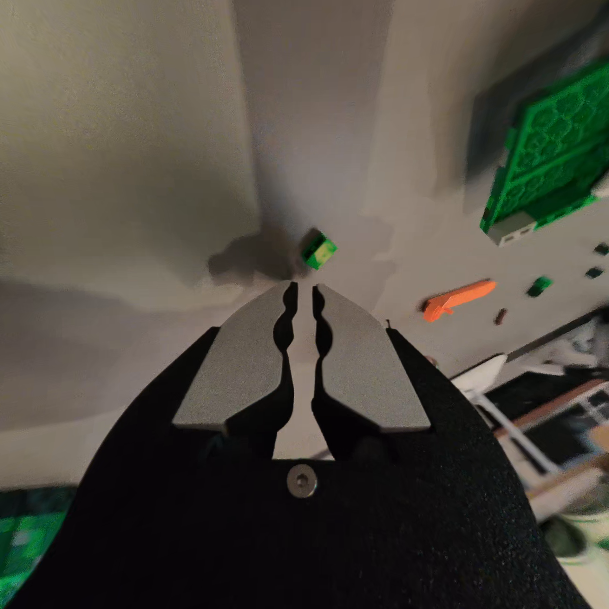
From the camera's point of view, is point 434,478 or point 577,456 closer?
point 434,478

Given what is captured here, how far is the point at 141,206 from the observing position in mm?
96

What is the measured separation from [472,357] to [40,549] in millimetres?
462

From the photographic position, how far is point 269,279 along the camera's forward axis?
0.141 metres

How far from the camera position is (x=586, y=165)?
0.372 ft

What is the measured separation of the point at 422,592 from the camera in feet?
0.123

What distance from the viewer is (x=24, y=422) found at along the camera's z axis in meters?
0.147

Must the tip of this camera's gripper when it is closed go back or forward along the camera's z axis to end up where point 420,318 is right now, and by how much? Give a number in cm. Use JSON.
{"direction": "forward", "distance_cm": 8.5}

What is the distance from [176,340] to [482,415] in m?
2.605

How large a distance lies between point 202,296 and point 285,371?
0.252 ft

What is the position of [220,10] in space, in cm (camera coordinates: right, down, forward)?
(-2.3, -8.1, 7.1)

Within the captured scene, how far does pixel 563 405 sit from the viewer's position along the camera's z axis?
1.322m

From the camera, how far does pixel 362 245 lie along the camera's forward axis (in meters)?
0.148

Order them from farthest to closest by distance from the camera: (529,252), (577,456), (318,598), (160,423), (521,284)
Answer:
(577,456), (521,284), (529,252), (160,423), (318,598)

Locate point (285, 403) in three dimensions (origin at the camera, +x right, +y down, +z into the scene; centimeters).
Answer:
(-0.6, 2.9, 7.5)

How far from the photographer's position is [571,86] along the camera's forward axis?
3.17 inches

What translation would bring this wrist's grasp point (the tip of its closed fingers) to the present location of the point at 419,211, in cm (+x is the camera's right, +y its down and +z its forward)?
(6.5, -4.3, 0.2)

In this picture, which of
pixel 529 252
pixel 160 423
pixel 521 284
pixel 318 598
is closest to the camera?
pixel 318 598

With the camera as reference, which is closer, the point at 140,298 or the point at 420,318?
the point at 140,298

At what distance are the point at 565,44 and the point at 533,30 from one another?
0.88 inches

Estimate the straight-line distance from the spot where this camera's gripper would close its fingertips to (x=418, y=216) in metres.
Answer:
0.077

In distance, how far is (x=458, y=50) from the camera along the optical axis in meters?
0.097

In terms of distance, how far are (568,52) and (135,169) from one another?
18.7cm

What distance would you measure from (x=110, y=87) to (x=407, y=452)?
0.125m

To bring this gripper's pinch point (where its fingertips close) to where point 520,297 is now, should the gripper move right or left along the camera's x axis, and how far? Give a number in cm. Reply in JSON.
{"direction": "right", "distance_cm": 23.1}

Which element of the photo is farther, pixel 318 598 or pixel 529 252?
pixel 529 252

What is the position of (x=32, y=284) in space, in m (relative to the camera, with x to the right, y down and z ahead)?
(-0.107, -0.008, 0.101)
